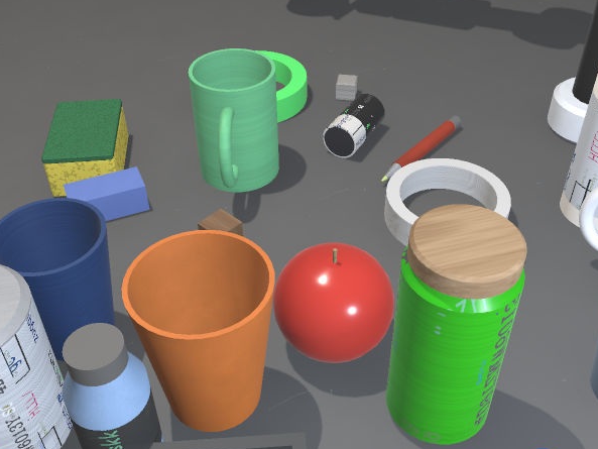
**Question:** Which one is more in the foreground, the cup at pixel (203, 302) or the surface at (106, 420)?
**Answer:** The surface at (106, 420).

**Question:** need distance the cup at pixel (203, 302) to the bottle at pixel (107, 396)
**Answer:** Around 0.10 m.

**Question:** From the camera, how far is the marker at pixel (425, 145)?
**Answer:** Around 0.64 m.

